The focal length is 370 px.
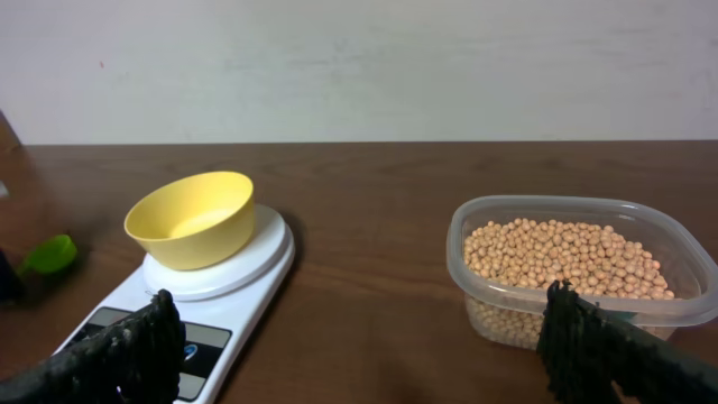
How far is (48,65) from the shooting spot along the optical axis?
0.72 meters

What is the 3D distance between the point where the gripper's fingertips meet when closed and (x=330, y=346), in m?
0.21

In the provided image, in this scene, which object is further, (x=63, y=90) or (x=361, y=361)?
(x=63, y=90)

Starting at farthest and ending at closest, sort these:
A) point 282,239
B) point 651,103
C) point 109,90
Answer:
point 109,90
point 651,103
point 282,239

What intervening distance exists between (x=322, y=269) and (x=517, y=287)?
0.19 m

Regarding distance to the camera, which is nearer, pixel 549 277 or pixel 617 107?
pixel 549 277

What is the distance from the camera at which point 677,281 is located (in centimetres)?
23.6

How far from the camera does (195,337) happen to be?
0.922ft

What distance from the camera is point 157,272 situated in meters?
0.33

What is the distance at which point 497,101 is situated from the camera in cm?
53.5

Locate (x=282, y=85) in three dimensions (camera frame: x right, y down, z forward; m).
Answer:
(-0.124, -0.192, 0.612)

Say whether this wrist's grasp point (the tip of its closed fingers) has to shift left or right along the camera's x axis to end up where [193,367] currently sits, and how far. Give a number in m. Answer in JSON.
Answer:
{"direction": "left", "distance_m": 0.116}

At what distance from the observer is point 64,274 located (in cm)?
41.9

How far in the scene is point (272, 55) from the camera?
1.927 feet

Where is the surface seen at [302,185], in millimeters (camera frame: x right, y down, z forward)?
(-77, -21, 526)

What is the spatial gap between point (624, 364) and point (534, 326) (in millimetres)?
195

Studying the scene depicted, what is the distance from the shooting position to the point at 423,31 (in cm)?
51.2

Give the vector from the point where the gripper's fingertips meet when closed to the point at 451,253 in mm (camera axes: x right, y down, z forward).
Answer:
(68, 3, 164)

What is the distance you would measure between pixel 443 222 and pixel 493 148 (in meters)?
0.20

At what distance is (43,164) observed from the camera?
0.77 meters

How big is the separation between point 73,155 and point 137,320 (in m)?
0.92

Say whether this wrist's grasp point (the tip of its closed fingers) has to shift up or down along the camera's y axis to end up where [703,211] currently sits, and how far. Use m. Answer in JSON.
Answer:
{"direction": "up", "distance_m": 0.024}

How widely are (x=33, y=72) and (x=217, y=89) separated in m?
0.42

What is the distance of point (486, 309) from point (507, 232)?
2.85 inches

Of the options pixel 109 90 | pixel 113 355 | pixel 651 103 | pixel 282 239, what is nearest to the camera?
pixel 113 355

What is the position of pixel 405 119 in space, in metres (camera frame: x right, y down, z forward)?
(0.080, -0.130, 0.587)
